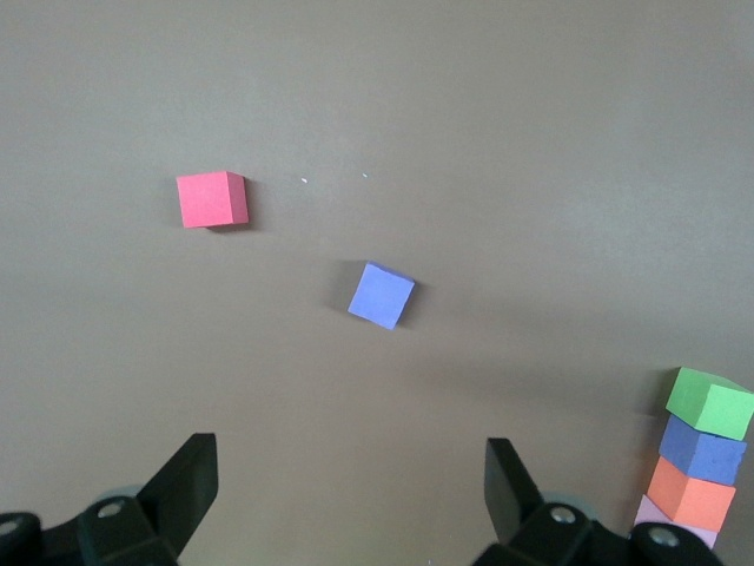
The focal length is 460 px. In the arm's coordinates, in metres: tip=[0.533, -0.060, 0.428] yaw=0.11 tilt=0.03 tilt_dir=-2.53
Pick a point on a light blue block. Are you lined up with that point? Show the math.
Light blue block: at (383, 289)
Spot straight below the gripper: (380, 309)
Offset right in the image: about 0.004 m
Offset up in the image: about 0.023 m
Image right, in the arm's axes = (cos(yaw), sin(yaw)) = (cos(0.11), sin(0.11)) = (0.994, 0.110)
Image up, in the arm's axes = (-sin(yaw), cos(yaw)) = (-0.110, 0.994)
Move = offset right * image right + offset up * image up = 0.004 * (0.994, 0.110) + 0.023 * (-0.110, 0.994) = (0.001, 0.023) m
Goal = tip + move = (0.533, -0.060) + (0.001, 0.023) = (0.534, -0.037) m
Distance to move = sqrt(0.001^2 + 0.023^2) = 0.023 m
Lined up (within 0.02 m)? 0.023 >= 0.02, so no
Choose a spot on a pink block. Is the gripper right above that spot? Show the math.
Pink block: at (213, 197)
Spot straight below the gripper: (380, 309)
Offset right in the image: about -0.189 m
Offset up in the image: about 0.132 m
Image right, in the arm's axes = (cos(yaw), sin(yaw)) = (cos(0.11), sin(0.11)) = (0.994, 0.110)
Image up, in the arm's axes = (-sin(yaw), cos(yaw)) = (-0.110, 0.994)
Move = offset right * image right + offset up * image up = -0.189 * (0.994, 0.110) + 0.132 * (-0.110, 0.994) = (-0.202, 0.110) m
Goal = tip + move = (0.533, -0.060) + (-0.202, 0.110) = (0.331, 0.050) m
Distance to move = sqrt((-0.202)^2 + 0.110^2) = 0.230 m
Lined up (within 0.02 m)? 0.230 >= 0.02, so no
